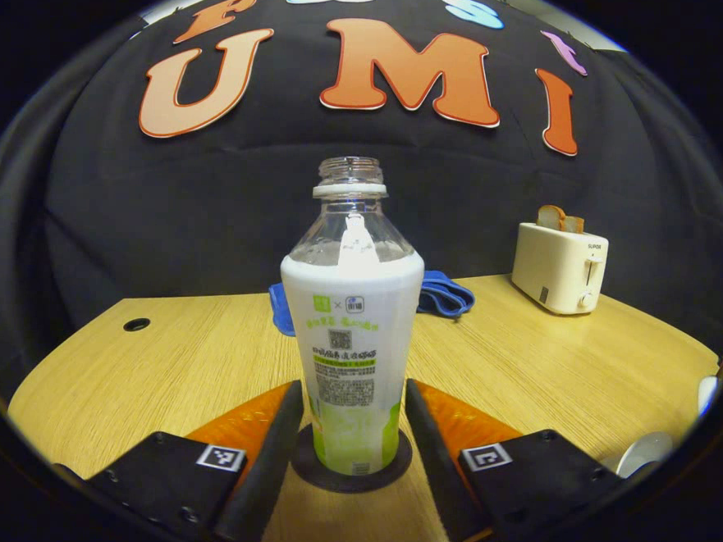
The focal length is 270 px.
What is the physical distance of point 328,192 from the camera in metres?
0.10

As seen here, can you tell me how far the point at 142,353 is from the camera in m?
0.25

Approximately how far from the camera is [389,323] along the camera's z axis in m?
0.10

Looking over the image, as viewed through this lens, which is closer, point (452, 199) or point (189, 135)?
point (189, 135)

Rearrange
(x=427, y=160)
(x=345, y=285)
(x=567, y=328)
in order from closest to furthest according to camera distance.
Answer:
(x=345, y=285) < (x=567, y=328) < (x=427, y=160)

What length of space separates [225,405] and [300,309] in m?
0.19

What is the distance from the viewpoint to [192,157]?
1.212 ft

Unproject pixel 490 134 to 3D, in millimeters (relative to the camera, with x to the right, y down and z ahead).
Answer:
(279, -334, 442)

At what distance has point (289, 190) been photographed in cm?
43.7

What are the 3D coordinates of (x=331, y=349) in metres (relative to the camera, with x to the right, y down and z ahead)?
(-0.012, 0.036, 0.100)

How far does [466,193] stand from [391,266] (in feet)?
1.59

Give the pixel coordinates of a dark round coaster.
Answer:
(354, 483)

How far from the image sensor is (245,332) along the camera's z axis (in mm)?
346

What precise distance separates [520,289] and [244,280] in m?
0.58

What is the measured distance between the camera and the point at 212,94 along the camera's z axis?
31.9 centimetres

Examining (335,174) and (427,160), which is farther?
(427,160)

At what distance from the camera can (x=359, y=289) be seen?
0.09 meters

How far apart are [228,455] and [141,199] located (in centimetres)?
54.6

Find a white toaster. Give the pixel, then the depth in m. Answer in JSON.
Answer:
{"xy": [560, 269], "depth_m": 0.373}
